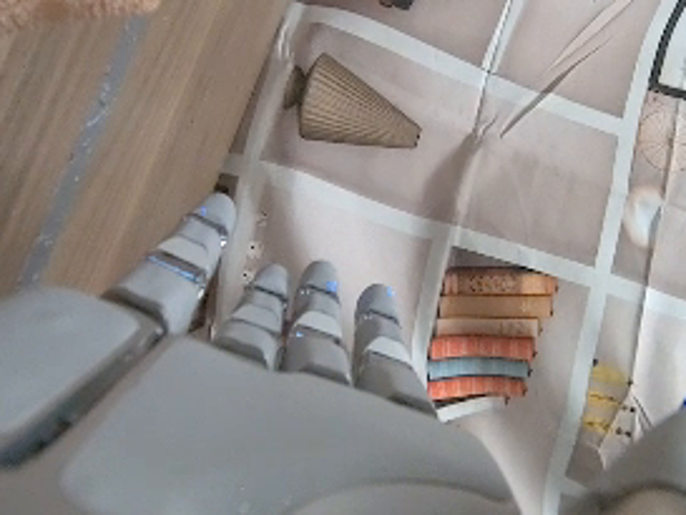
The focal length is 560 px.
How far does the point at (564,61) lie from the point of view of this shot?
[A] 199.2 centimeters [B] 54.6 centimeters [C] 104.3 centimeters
[B] 54.6 centimeters
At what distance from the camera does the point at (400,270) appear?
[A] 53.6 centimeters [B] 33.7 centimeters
[A] 53.6 centimeters
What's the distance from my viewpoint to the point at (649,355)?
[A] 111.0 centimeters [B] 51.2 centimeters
[B] 51.2 centimeters
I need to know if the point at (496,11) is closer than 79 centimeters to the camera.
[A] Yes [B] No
[A] Yes
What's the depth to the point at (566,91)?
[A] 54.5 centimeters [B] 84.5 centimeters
[A] 54.5 centimeters
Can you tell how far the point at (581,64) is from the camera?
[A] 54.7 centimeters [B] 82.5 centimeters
[A] 54.7 centimeters
